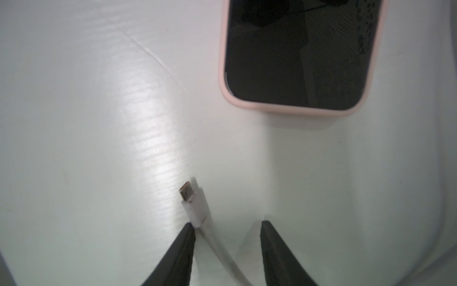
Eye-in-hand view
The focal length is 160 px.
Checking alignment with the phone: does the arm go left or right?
From what I can see, right.
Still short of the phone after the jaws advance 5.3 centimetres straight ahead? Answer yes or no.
no
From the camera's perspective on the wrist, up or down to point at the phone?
Up from the camera's view.
